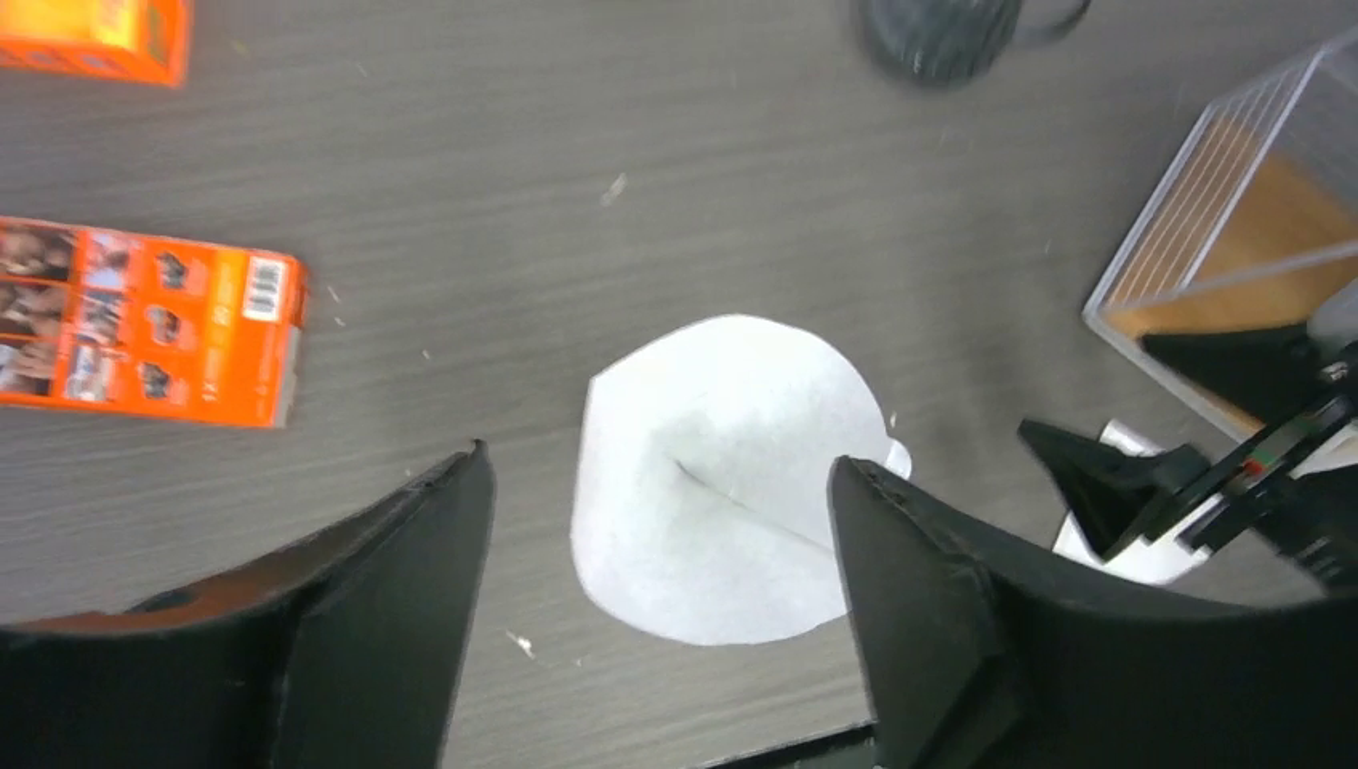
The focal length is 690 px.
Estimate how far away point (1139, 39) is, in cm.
51.6
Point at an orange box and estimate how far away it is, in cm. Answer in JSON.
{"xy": [148, 321], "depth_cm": 38.6}
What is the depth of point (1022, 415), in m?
0.48
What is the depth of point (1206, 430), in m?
0.50
